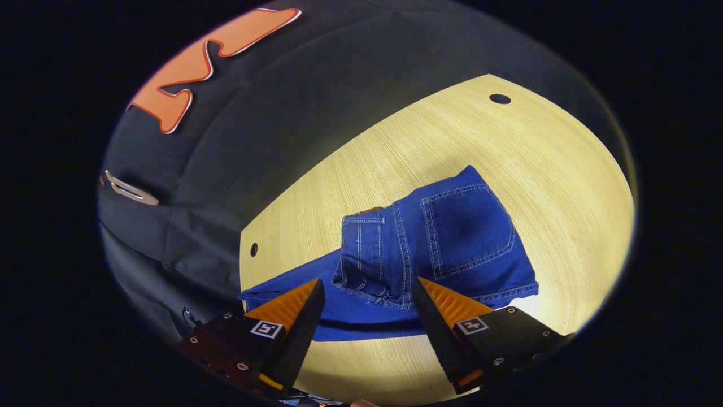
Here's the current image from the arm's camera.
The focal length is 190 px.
How far does the jeans at 440,249 sit from the pale wooden table at 452,141?
A) 12.9 centimeters
B) 22.5 centimeters
B)

Check whether the distance from the camera to the pale wooden table at 452,141 is below 20 centimeters.
A) No
B) Yes
A)

camera to the surface at 237,194 distance pls
A) 44.0 centimeters
B) 75.4 centimeters
A)

Out of the surface at 269,294 and the surface at 463,208, which one is the farther away?
A) the surface at 269,294
B) the surface at 463,208
A)

Can you tell how far the jeans at 440,249 is from the camera?
A) 20.5 centimeters
B) 37.7 centimeters
C) 69.4 centimeters
A)

Of the two, the surface at 299,155 and the surface at 496,138, which is closest to the camera?
A) the surface at 496,138
B) the surface at 299,155
A)

Between the surface at 269,294 and the surface at 299,155, what's the distance?
A) 65.6 centimeters
B) 40.6 centimeters
B)

Not the pixel distance, the real one: how far is the surface at 237,194 from the surface at 303,117?
A) 16.7 centimeters
B) 61.5 centimeters
C) 8.7 centimeters
D) 32.1 centimeters
D)

